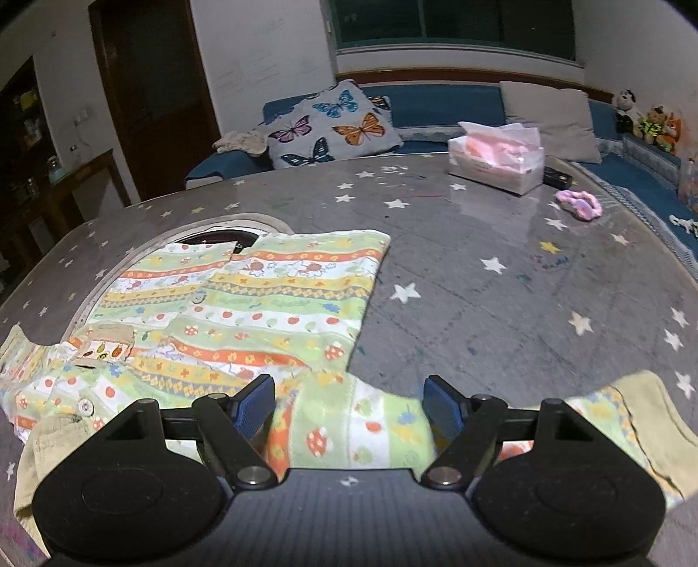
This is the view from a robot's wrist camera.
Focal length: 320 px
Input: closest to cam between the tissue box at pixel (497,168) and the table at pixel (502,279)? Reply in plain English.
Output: The table is in front.
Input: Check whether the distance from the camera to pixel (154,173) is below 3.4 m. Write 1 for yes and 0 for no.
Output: 1
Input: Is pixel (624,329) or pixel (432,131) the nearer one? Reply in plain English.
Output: Pixel (624,329).
